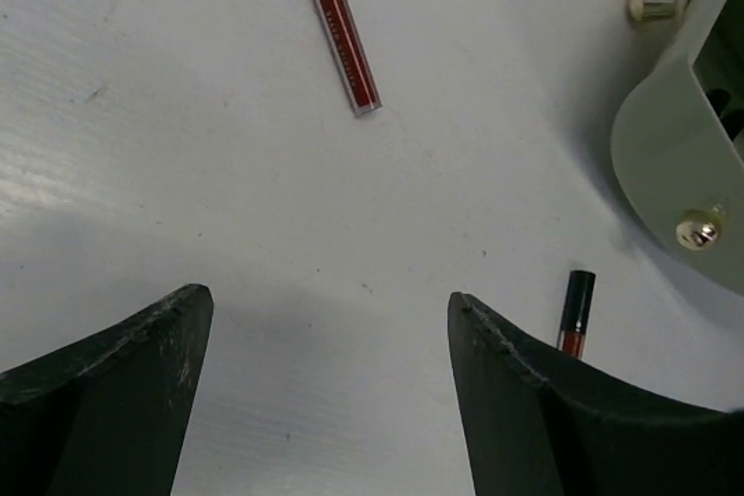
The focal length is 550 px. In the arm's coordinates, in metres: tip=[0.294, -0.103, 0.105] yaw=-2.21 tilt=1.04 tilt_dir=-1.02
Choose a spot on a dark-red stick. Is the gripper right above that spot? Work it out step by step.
Dark-red stick: pixel (341, 29)
Where the gripper would land: (219, 288)
Error right in the image ≈ 0.050 m
Error up in the image ≈ 0.116 m
Image right, in the arm's axes = (cos(yaw), sin(yaw)) = (cos(-2.21), sin(-2.21)) = (-0.597, -0.803)
Image up, in the arm's axes = (-sin(yaw), cos(yaw)) = (0.803, -0.597)
Move = error right × image right + error up × image up = 0.050 × (-0.597, -0.803) + 0.116 × (0.803, -0.597) = (0.063, -0.109) m
Goal = tip + move = (0.294, -0.103) + (0.063, -0.109) = (0.357, -0.212) m
Distance to move = √(0.063² + (-0.109)²) = 0.126 m
Lined up (within 0.02 m)? 0.126 ≥ 0.02, so no
